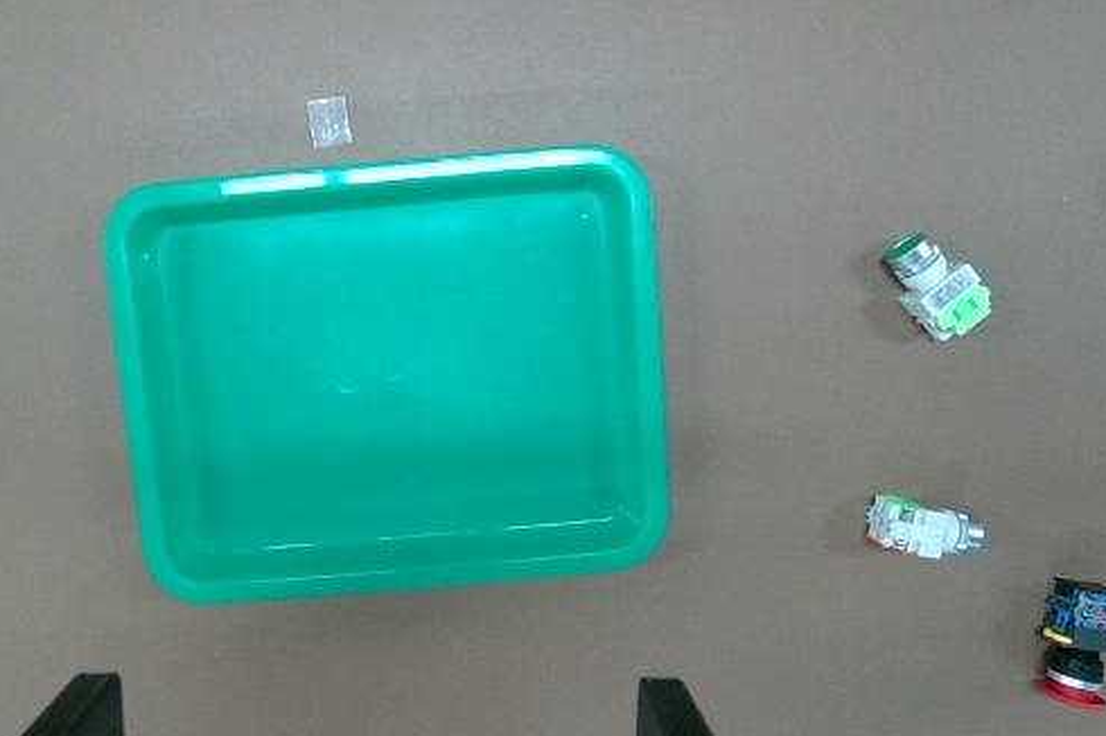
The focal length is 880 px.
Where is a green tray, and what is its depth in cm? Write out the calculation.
Pixel: (389, 382)
Edges: (124, 400), (662, 353)
Size in the image = sqrt((662 - 124)^2 + (400 - 353)^2) = 540 px
True size ≈ 33.2 cm
Depth = focal length * true size / size in the image = 880 * 33.2 / 540 = 54.1 cm
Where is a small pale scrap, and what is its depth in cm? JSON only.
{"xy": [328, 118], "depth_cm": 54.9}
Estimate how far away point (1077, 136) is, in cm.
54.8
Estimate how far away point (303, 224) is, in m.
0.557
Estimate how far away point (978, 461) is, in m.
0.580
